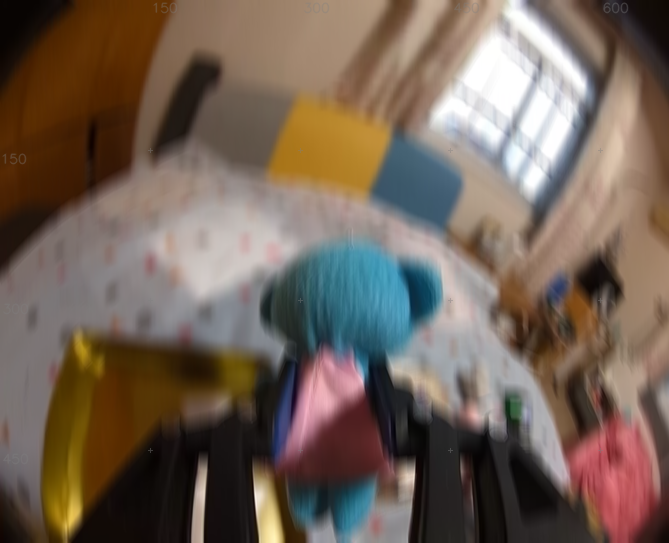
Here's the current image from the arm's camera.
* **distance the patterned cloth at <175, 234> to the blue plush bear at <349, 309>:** 0.492 m
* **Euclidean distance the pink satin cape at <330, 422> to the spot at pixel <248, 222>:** 0.542 m
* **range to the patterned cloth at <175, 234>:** 0.446 m
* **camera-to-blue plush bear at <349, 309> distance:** 0.099 m
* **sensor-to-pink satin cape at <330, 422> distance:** 0.087 m
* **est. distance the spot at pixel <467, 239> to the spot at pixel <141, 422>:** 1.625 m
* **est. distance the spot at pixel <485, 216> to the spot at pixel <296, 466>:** 1.588 m
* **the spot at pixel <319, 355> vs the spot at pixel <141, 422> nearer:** the spot at pixel <319, 355>
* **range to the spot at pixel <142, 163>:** 0.650 m
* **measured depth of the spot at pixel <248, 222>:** 0.551 m
